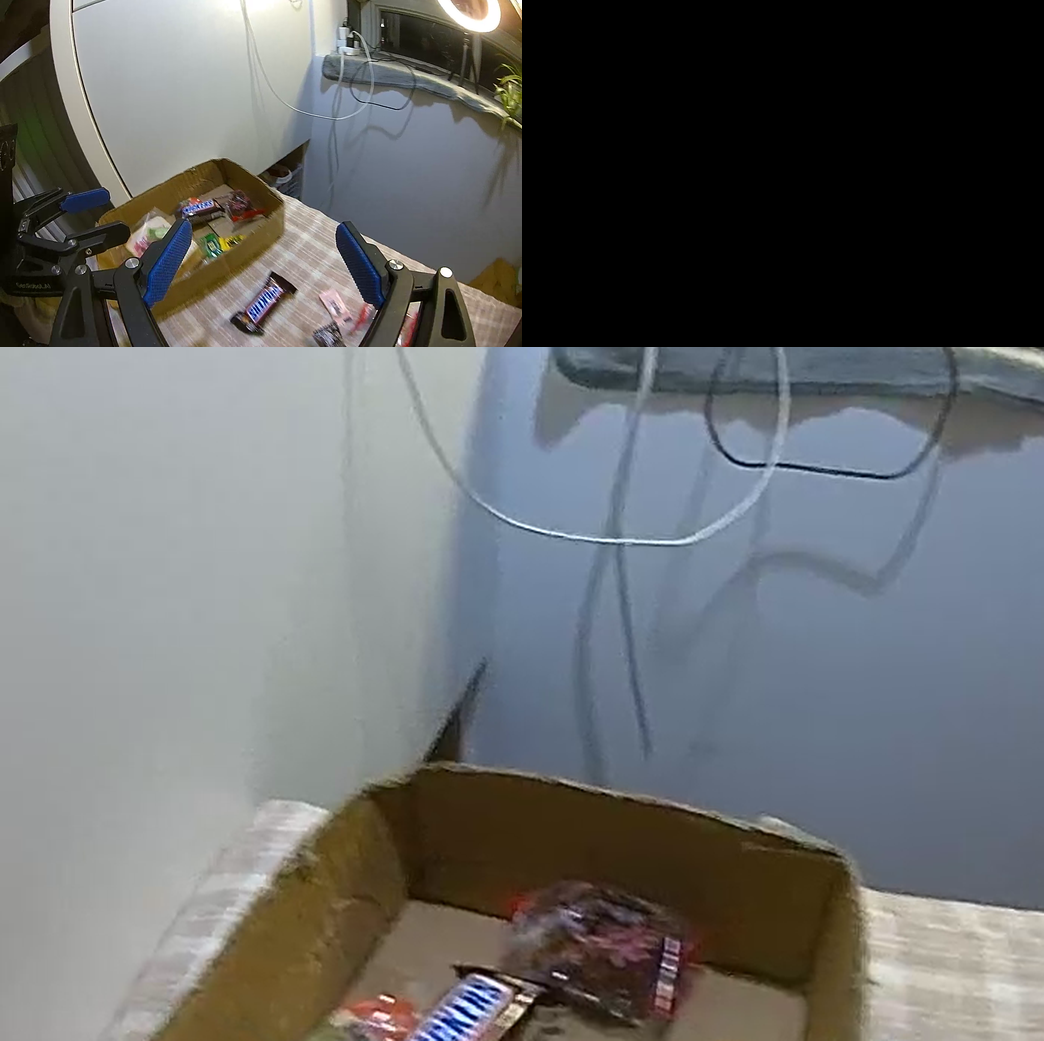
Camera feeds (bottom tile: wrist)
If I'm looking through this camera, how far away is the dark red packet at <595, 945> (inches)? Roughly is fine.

12 inches.

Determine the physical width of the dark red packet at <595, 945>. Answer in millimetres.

61 millimetres.

